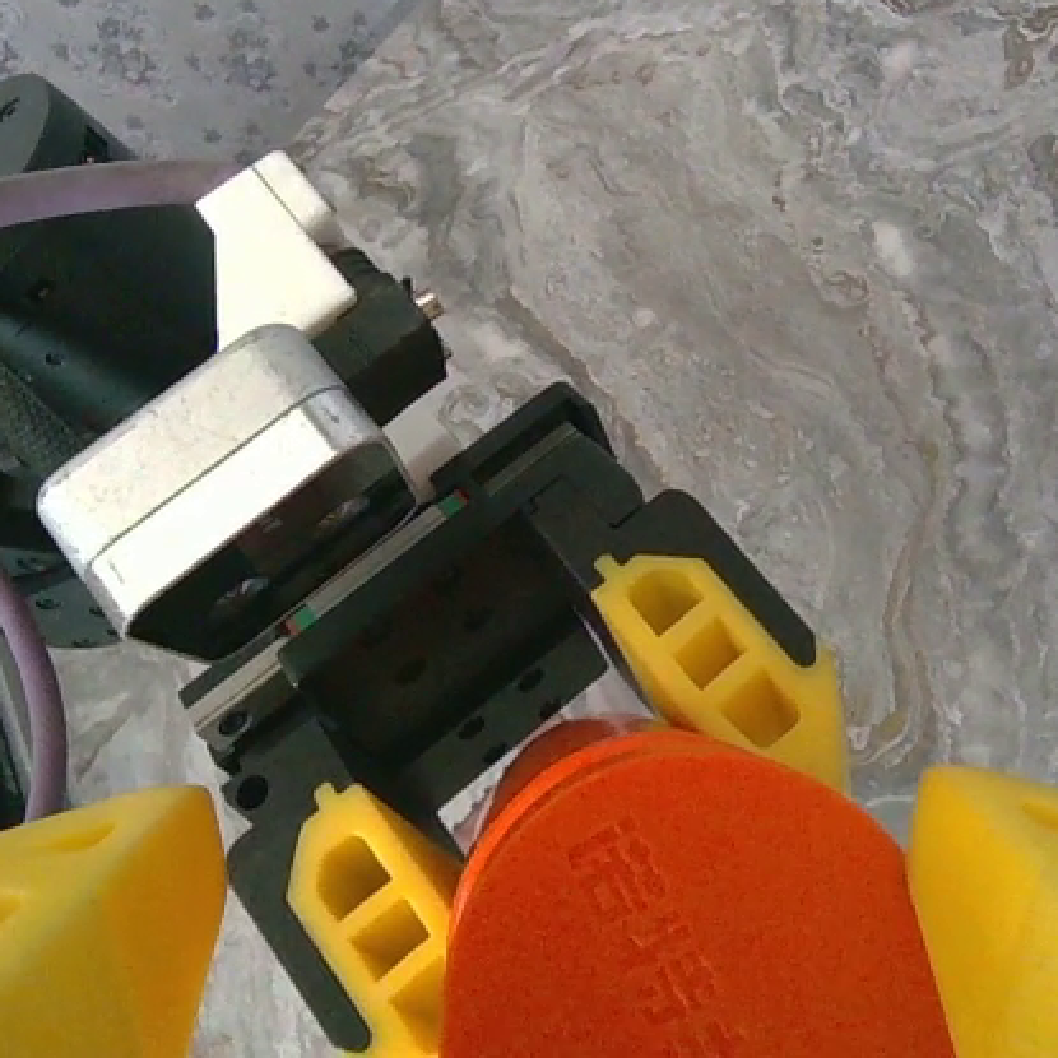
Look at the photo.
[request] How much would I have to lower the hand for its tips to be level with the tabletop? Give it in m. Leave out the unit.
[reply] 0.26
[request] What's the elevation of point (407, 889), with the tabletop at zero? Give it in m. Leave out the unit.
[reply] 0.21
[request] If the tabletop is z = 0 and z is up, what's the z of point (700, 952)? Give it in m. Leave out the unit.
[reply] 0.25
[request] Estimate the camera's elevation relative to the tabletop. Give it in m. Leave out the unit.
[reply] 0.35
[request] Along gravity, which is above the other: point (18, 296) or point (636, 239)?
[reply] point (18, 296)
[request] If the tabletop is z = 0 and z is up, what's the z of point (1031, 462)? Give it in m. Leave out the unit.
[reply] 0.00
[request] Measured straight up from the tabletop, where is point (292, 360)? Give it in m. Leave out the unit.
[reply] 0.27
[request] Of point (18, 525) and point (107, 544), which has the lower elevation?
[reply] point (18, 525)
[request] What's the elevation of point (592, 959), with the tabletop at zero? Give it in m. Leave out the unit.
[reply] 0.26
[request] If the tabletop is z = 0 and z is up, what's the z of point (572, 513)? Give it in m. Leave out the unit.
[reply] 0.20
